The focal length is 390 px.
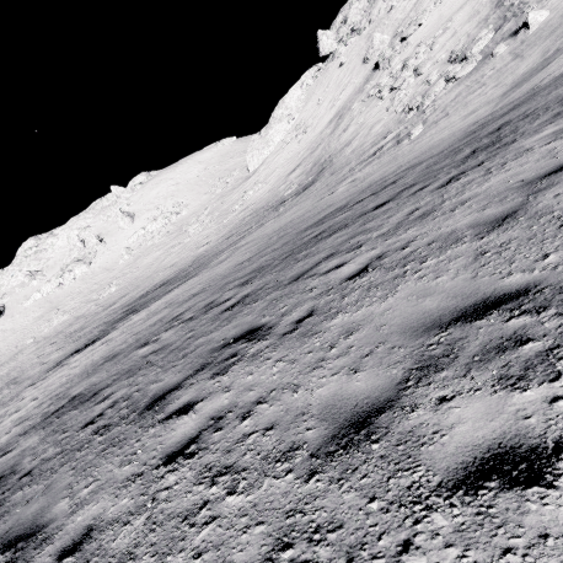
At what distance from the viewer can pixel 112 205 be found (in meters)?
71.8

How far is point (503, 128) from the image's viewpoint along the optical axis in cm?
1184

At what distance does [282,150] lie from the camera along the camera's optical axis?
50394 mm

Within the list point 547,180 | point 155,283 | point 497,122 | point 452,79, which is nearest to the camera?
point 547,180

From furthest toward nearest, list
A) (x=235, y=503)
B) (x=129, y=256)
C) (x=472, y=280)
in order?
1. (x=129, y=256)
2. (x=472, y=280)
3. (x=235, y=503)

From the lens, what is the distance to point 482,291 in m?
4.18

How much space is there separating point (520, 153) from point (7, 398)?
1191 inches

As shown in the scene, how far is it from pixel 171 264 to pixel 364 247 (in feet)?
120

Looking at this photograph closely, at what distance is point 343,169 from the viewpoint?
91.3ft

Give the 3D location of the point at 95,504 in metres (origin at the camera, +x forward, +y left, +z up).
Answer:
(4.15, 2.11, -2.53)

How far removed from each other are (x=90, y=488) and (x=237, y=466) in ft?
7.91

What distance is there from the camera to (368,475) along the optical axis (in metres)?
2.64

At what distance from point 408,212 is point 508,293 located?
17.6 ft

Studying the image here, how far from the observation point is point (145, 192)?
69.6 metres

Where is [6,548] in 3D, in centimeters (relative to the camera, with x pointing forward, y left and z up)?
(427, 328, -319)

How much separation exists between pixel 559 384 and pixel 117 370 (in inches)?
407

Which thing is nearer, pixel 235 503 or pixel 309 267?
pixel 235 503

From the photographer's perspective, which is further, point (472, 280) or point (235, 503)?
point (472, 280)

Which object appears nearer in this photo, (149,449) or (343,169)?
(149,449)

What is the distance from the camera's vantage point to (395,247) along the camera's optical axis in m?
7.14

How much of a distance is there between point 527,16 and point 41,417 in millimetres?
29140

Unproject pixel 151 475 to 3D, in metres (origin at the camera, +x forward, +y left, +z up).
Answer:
(4.11, 1.44, -2.14)

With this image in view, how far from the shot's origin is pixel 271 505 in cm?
282
